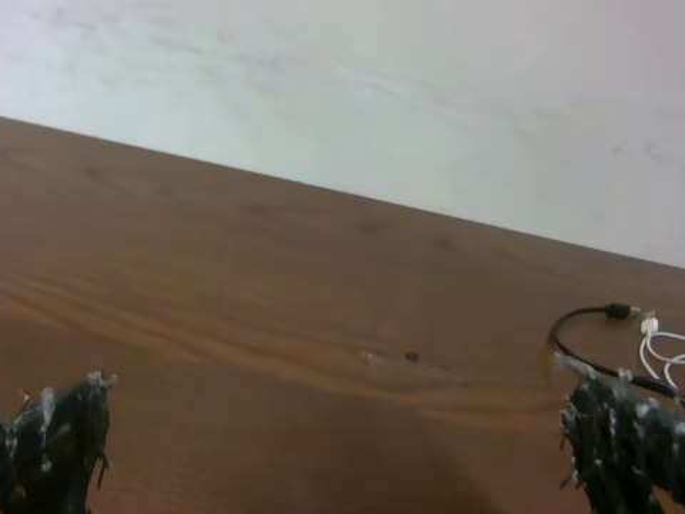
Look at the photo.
Operator: distance camera point [668, 260]
Reply in plain English.
Robot: Point [668, 260] sits about 24.8 inches away.
Operator: Is point [581, 441] at a shallower depth than point [471, 117]? Yes or no?
Robot: Yes.
Operator: How far away does point [104, 193] sit from the point where this was shot? Reply in plain English.
Robot: It's about 19.7 inches away.
